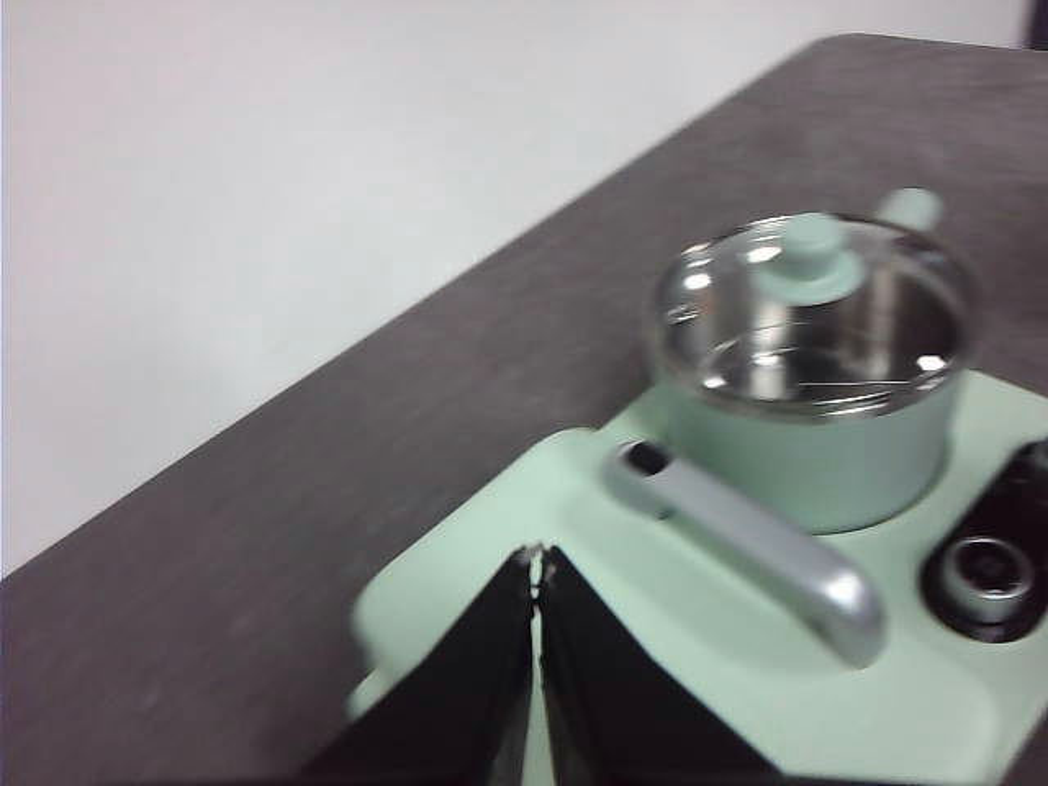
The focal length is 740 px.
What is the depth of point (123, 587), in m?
0.543
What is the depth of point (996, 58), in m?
0.822
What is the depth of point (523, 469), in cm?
42.2
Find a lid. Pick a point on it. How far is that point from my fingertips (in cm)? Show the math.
Where the fingertips would meet: pixel (542, 572), depth ≈ 12.3 cm
Lid: pixel (893, 298), depth ≈ 41.6 cm
Ahead = object depth − fingertip depth = 41.6 − 12.3 = 29.3 cm
Right of the fingertips ≈ 19.7 cm
Down from the fingertips ≈ -8.3 cm
Distance = √(ahead² + right² + down²) = √(29.3² + 19.7² + (-8.3)²) = 36.3 cm
